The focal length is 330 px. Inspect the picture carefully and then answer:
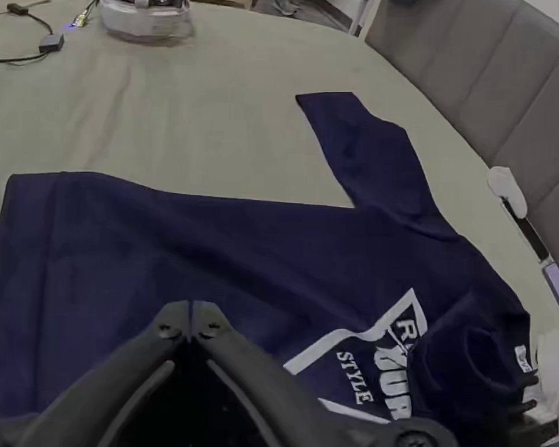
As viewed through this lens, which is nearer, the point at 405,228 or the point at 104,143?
the point at 104,143

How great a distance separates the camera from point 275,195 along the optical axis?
392 millimetres

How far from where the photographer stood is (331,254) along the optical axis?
368 mm

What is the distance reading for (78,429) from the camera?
0.05 meters

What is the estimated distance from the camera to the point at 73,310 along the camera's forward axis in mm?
225

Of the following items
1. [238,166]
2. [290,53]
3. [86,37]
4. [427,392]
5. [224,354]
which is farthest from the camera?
[290,53]

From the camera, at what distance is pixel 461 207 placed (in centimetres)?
54.4

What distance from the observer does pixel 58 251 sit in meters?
0.24

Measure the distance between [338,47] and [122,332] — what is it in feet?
3.03

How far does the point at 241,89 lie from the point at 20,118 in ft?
1.13

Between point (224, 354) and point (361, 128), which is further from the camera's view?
point (361, 128)

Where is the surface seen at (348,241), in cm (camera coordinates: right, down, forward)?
(8.0, 2.1, 38.8)

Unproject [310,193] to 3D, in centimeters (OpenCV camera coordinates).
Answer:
(3.9, -3.6, 41.7)

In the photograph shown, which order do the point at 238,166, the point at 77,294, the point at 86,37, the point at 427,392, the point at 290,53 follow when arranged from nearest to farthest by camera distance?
the point at 77,294
the point at 427,392
the point at 238,166
the point at 86,37
the point at 290,53

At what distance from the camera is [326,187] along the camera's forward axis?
435 millimetres

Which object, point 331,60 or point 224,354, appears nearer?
point 224,354

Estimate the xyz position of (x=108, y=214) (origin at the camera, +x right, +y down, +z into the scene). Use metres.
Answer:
(-0.154, -0.005, 0.275)

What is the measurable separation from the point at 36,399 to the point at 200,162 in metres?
0.30

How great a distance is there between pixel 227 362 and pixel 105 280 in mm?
210

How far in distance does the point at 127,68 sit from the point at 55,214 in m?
0.31

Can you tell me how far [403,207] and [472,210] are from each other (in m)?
0.20

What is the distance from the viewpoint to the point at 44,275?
0.742 ft

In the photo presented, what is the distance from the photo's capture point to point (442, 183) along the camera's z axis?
22.41 inches
